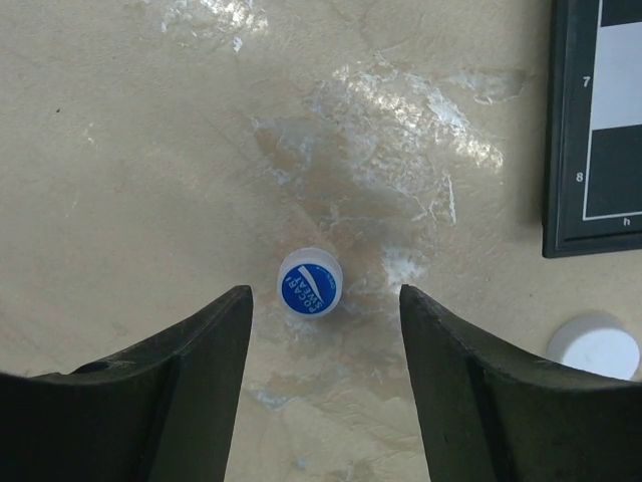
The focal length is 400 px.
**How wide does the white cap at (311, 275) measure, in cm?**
2.9 centimetres

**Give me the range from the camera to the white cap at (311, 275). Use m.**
0.174 metres

